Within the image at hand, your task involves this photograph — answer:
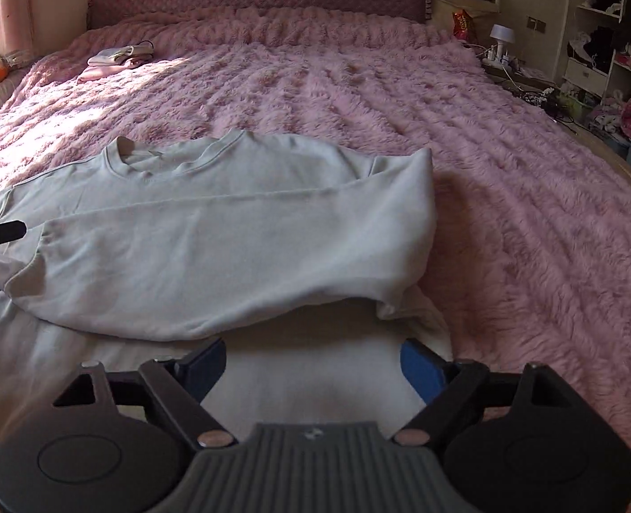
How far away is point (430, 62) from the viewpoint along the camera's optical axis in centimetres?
96.0

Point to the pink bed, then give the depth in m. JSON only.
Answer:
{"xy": [520, 186], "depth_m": 0.339}

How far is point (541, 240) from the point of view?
0.268 meters

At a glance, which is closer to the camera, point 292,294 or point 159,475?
point 159,475

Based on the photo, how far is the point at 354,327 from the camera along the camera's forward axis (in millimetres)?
203

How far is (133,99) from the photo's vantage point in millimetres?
629

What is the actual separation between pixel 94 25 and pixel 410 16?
1.943 metres

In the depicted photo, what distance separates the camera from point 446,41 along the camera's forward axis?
120.4 centimetres

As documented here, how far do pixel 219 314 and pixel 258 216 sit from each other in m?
0.108

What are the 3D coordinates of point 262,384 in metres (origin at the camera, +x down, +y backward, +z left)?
(0.071, -0.175, 0.029)

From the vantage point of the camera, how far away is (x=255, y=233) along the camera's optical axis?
266 mm

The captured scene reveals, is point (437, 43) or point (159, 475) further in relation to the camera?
point (437, 43)

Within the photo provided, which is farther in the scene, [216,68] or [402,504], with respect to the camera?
[216,68]

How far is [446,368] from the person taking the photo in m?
0.095

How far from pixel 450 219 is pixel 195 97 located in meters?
0.537

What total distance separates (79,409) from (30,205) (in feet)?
1.317

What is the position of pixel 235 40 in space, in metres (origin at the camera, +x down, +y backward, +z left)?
(-0.941, -1.214, 0.348)

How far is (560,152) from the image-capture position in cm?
44.9
